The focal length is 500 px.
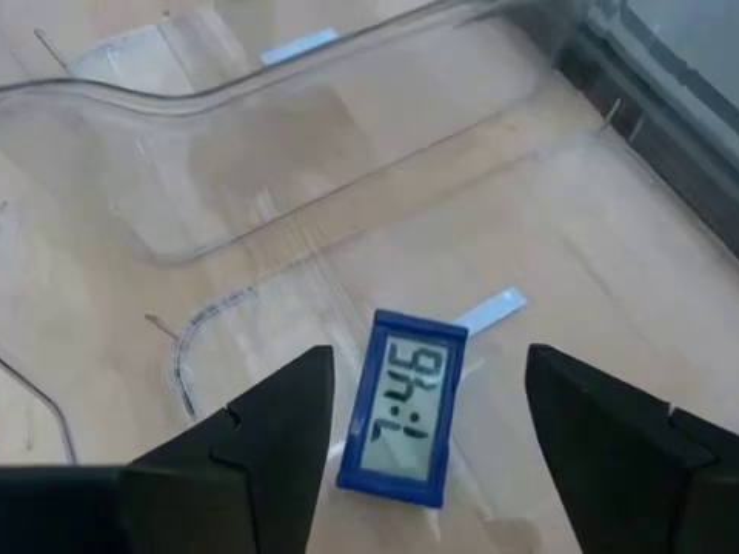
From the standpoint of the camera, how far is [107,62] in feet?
0.86

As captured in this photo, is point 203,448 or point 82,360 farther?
point 82,360

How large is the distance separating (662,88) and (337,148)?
15.3 centimetres

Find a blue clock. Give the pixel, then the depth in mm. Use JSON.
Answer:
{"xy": [407, 403], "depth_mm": 167}

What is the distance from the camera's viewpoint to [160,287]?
0.21 metres

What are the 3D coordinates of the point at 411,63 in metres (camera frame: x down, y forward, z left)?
(-0.113, 0.263, -0.023)

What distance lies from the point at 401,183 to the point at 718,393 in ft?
0.51

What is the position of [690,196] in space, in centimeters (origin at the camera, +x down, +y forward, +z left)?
(-3.6, 21.9, -14.5)

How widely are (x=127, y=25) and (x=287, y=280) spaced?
186mm

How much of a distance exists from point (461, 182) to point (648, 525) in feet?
0.60

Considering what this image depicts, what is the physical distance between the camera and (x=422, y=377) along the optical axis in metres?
0.17

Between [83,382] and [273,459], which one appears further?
[83,382]

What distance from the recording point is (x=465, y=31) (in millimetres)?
274

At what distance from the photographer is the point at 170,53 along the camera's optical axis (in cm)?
26.7

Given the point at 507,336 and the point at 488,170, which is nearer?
the point at 507,336

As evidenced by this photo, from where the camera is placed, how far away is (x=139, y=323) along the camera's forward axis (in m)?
0.20

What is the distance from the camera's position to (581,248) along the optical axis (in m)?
0.21

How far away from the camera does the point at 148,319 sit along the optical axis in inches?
7.92
